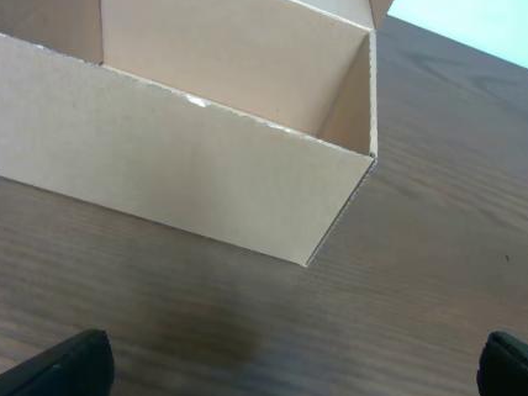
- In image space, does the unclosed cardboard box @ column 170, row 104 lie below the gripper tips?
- No.
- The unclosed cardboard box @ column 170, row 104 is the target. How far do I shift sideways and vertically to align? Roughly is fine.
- It needs 5 cm left and 4 cm up.
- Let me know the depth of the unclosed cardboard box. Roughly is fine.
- It's roughly 17 cm from the lens.
